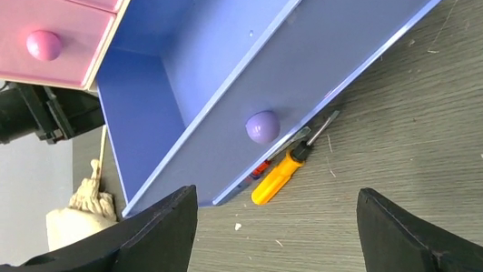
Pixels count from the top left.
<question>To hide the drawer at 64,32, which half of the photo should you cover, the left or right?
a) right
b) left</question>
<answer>b)</answer>
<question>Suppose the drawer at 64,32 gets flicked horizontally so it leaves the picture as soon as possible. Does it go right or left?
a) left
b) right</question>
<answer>a)</answer>
